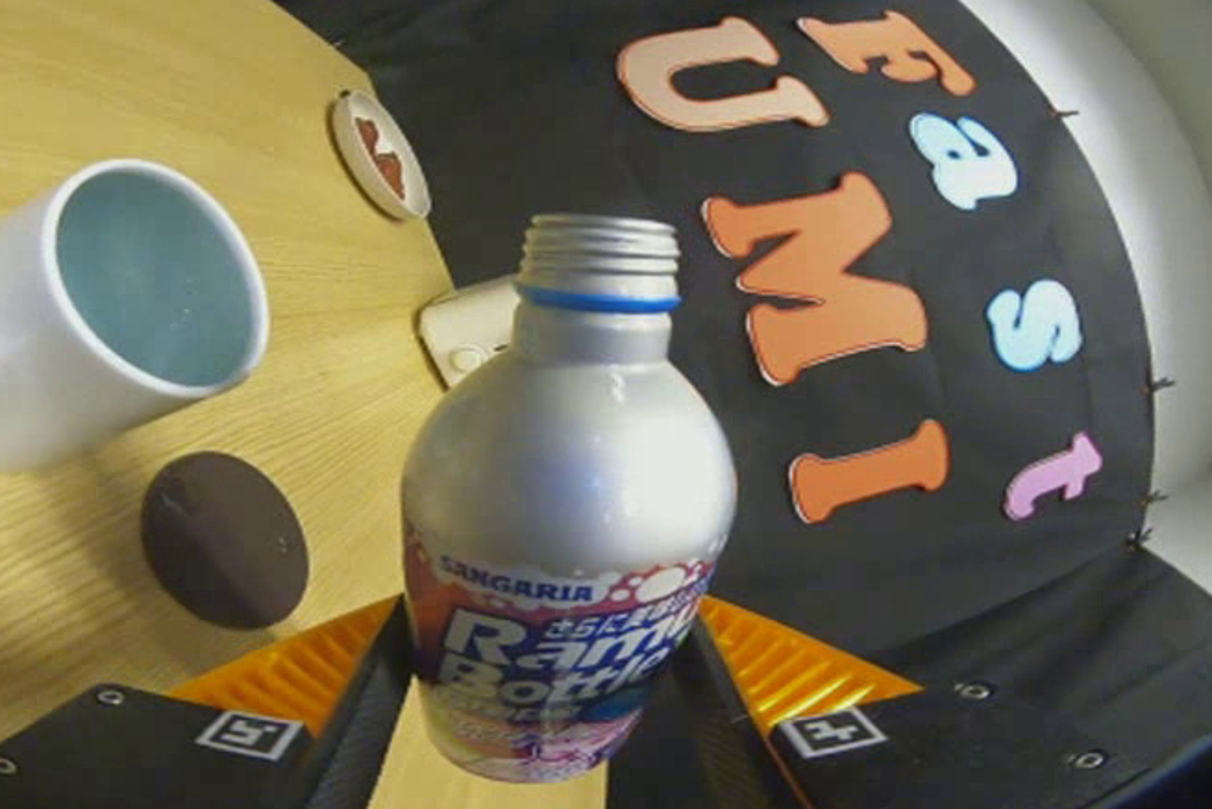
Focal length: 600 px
Q: Determine whether the dark round coaster or the white cup is closer to the camera.
A: The white cup.
Q: Quick one: is the silver bottle under 1 in wide? Answer yes or no.
A: No.
Q: What's the depth to the silver bottle? A rough figure will do.
A: About 4 in.
